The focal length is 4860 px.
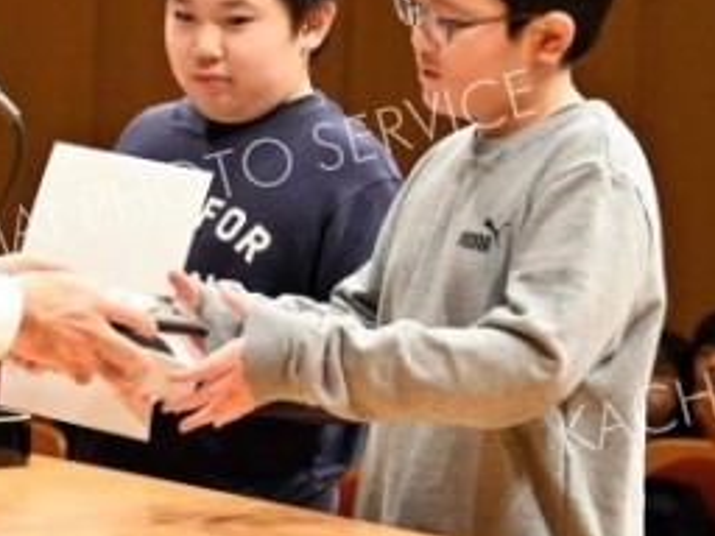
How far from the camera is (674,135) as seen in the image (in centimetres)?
1723

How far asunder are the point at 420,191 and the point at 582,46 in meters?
0.29

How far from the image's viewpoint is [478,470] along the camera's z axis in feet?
16.6

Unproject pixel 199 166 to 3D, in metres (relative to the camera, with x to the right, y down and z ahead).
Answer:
(-0.21, -0.13, 6.34)

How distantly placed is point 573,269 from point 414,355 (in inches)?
7.9

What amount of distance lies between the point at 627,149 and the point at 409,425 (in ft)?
1.34

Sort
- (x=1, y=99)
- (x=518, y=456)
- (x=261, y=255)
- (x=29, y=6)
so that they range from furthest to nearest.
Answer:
(x=29, y=6) > (x=261, y=255) > (x=518, y=456) > (x=1, y=99)

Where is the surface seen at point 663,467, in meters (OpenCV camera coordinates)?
(0.59, 0.39, 9.48)

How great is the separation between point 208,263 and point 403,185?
2.20 ft

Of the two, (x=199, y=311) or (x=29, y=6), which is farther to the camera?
(x=29, y=6)

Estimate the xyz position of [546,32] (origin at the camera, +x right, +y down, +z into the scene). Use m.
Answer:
(0.20, -0.25, 5.09)

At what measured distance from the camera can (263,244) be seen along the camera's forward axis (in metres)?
6.13

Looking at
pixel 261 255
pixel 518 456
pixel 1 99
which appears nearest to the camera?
pixel 1 99

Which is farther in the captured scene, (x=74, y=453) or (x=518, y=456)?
(x=74, y=453)

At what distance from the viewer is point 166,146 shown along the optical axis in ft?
21.4

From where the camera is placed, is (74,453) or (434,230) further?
(74,453)

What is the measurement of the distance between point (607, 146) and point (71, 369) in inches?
23.2

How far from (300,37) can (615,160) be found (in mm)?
1523

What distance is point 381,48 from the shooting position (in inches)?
633

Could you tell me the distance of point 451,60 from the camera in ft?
16.7

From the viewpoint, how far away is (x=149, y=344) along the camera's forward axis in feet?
16.4

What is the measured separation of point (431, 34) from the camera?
16.8 feet

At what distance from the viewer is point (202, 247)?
622cm
